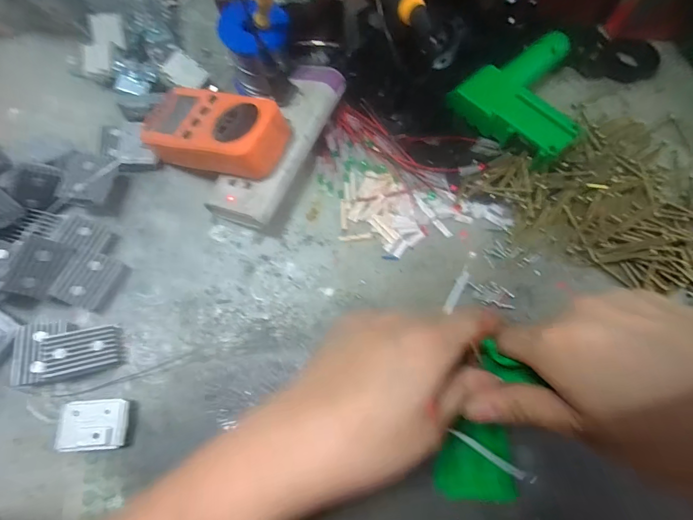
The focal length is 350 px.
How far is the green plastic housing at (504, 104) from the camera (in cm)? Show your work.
Edges: (450, 107), (570, 42)
True size ≈ 13.6 cm
Apparent size = √((570 - 450)² + (107 - 42)²) = 136 px
Distance = focal length × true size / apparent size = 350 × 13.6 / 136 = 35.0 cm
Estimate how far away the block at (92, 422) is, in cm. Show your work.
Edges: (56, 428), (128, 424)
True size ≈ 5.3 cm
Apparent size = √((128 - 56)² + (428 - 424)²) = 72 px
Distance = focal length × true size / apparent size = 350 × 5.3 / 72 = 25.8 cm
